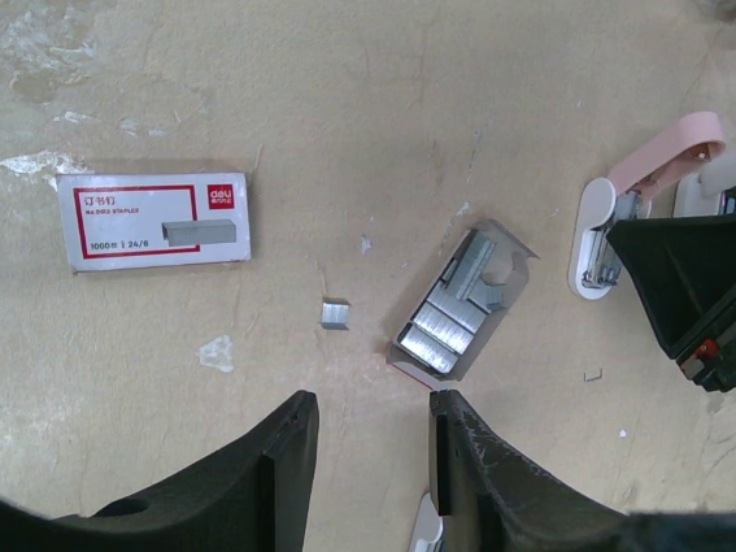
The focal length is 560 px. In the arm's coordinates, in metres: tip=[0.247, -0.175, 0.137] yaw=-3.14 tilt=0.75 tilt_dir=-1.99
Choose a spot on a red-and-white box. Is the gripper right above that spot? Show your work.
Red-and-white box: at (143, 221)
Spot straight below the gripper: (295, 320)
Error right in the image ≈ -0.062 m
Error up in the image ≈ 0.046 m
Image right, in the arm's axes = (cos(yaw), sin(yaw)) = (cos(-3.14), sin(-3.14)) = (-1.000, -0.002)
Image up, in the arm's axes = (-sin(yaw), cos(yaw)) = (0.002, -1.000)
Move = error right · image right + error up · image up = -0.062 · (-1.000, -0.002) + 0.046 · (0.002, -1.000) = (0.062, -0.046) m
New position = tip + move = (0.247, -0.175) + (0.062, -0.046) = (0.309, -0.221) m
Distance to move = √(0.062² + (-0.046)²) = 0.077 m
Lined up (within 0.02 m)? 0.077 ≥ 0.02, so no
